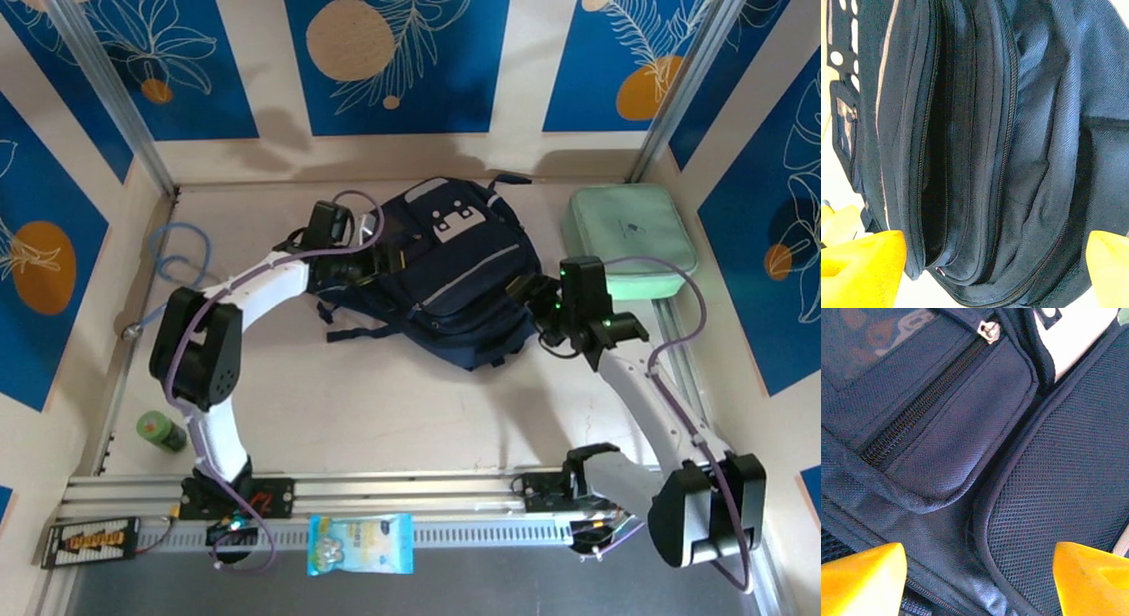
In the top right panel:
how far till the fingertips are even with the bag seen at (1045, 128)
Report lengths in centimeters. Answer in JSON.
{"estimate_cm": 6.4}
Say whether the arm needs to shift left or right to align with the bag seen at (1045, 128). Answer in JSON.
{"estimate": "right"}
